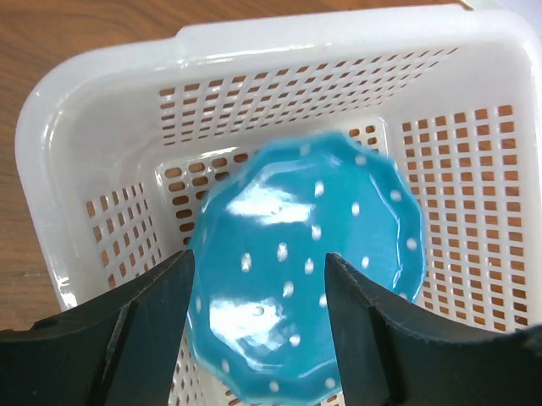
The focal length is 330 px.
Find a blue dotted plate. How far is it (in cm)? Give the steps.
Position in the image: (315, 196)
Edge pixels: (210, 370), (383, 157)
Apparent size = sqrt((383 - 210)^2 + (370 - 157)^2) = 274 px
Actual size: about 18.5 cm
Distance = focal length * actual size / apparent size = 330 * 18.5 / 274 = 22.3 cm
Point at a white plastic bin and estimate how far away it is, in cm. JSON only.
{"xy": [129, 131], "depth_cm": 14.7}
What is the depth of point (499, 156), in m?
0.211
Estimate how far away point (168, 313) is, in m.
0.112
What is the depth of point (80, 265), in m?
0.118
